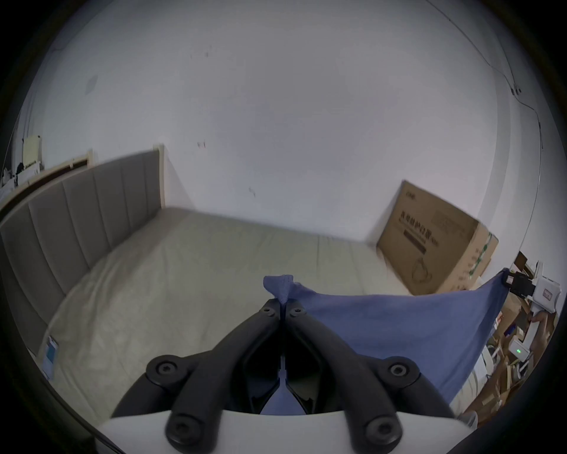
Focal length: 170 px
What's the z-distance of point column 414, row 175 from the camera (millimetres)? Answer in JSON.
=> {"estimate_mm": 864}
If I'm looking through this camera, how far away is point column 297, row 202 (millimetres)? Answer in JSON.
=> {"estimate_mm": 962}
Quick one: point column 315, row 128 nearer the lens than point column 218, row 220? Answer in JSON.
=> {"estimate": true}
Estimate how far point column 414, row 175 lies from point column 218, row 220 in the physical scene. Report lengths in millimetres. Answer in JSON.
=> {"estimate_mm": 1285}
